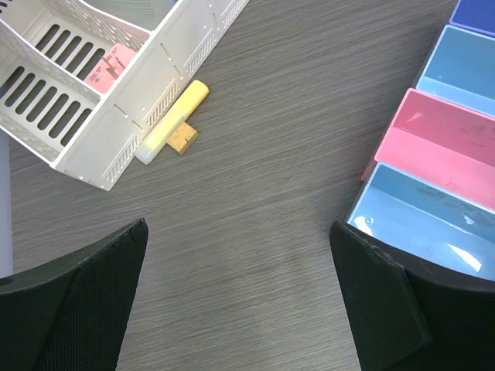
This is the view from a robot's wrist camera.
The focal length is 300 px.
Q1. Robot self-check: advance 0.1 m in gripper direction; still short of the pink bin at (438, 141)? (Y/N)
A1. Y.

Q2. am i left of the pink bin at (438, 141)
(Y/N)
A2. Y.

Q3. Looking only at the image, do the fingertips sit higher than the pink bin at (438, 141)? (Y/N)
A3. N.

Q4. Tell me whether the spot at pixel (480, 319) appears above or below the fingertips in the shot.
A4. Below.

